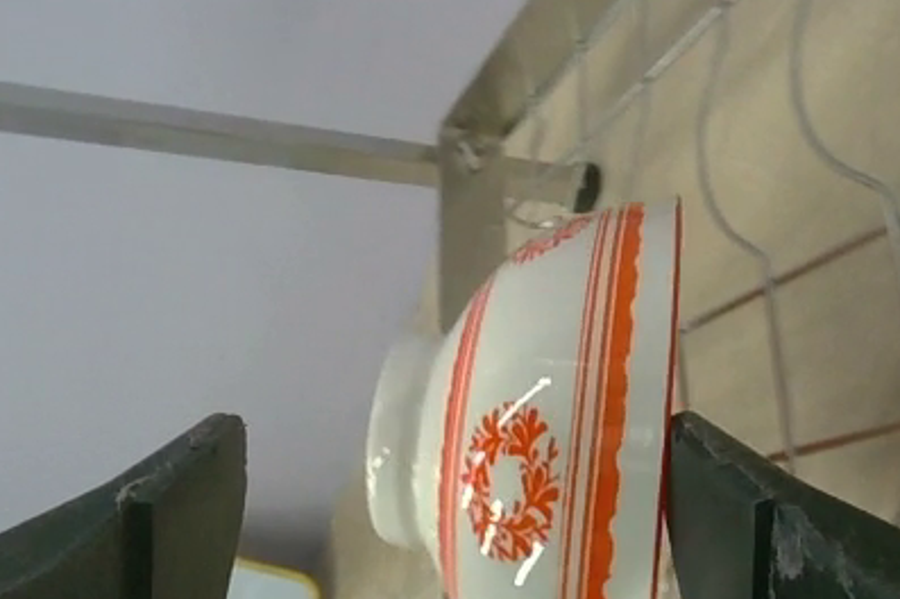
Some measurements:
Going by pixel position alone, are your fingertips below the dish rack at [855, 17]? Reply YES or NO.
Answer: YES
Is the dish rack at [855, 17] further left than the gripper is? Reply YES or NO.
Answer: NO
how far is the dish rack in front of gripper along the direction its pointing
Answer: 15 cm
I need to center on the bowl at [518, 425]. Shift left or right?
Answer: Right
